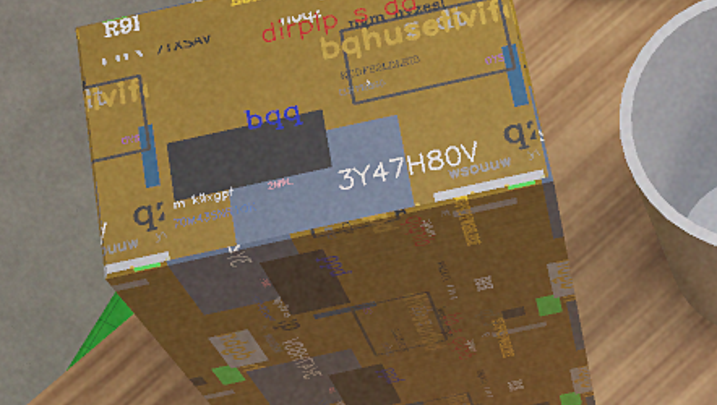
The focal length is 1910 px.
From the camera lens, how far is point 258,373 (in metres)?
0.474

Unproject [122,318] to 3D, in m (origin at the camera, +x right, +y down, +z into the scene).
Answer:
(-0.072, 0.036, 0.591)

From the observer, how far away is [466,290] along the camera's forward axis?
0.446 meters

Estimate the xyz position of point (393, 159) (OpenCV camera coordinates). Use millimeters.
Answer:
(7, -9, 404)

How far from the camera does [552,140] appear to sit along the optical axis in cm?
59.0

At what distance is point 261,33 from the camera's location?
421 millimetres

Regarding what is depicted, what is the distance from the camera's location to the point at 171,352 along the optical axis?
0.451 m

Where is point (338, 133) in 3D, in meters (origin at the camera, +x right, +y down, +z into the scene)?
(-0.004, -0.015, 0.408)

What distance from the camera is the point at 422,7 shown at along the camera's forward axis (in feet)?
1.367

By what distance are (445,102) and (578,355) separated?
0.396 ft

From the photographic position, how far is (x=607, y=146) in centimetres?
58.6

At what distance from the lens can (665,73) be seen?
0.503m

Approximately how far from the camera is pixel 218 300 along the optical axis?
42.6 cm
